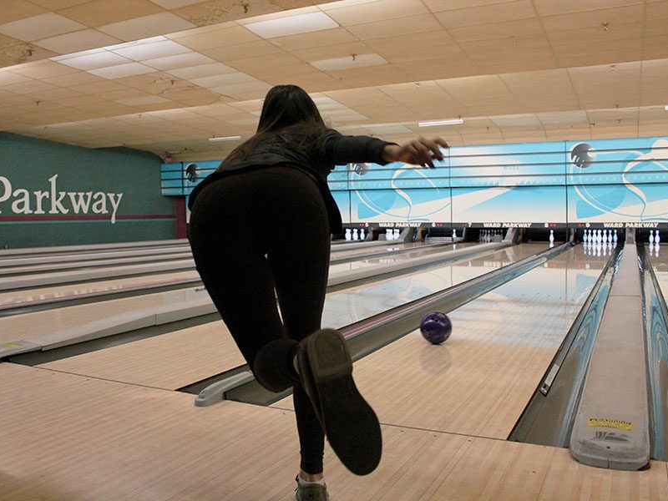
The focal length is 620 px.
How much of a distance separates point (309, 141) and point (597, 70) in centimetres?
653

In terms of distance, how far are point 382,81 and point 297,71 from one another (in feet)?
3.33

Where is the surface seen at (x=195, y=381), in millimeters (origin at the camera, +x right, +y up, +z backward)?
(-572, -540, -2553)

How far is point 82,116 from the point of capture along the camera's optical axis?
8.68 metres

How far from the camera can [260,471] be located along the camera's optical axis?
1.64 meters

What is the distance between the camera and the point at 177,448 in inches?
70.8

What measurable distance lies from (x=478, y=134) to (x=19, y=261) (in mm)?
7801

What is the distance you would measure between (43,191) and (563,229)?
31.9 feet

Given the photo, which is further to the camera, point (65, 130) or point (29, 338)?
point (65, 130)

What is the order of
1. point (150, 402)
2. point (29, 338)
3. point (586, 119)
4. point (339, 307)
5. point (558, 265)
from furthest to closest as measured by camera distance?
point (586, 119), point (558, 265), point (339, 307), point (29, 338), point (150, 402)

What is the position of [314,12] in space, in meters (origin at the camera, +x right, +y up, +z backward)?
(-0.16, 1.88, -4.89)

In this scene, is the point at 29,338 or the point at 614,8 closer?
the point at 29,338

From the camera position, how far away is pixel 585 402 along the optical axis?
1.96 metres

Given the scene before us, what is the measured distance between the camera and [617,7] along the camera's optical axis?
4731 millimetres

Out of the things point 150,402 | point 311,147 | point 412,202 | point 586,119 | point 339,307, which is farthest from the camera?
point 412,202

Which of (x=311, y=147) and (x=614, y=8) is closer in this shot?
(x=311, y=147)

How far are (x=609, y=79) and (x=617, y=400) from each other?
623 cm

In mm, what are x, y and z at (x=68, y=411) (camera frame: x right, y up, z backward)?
(-919, -557, -2131)

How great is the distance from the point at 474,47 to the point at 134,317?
12.9 ft

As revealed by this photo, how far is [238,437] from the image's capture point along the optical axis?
74.6 inches

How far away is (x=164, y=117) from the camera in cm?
942

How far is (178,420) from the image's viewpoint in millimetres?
2052

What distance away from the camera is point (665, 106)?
8.66 meters
